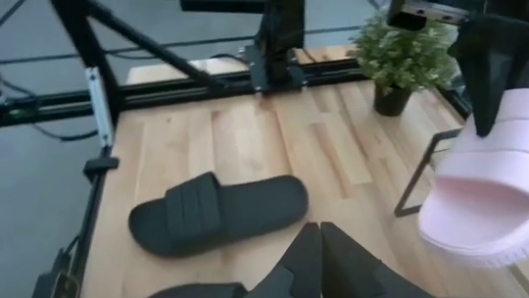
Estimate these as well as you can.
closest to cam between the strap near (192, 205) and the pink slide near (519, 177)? the pink slide
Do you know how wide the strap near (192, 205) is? 79 millimetres
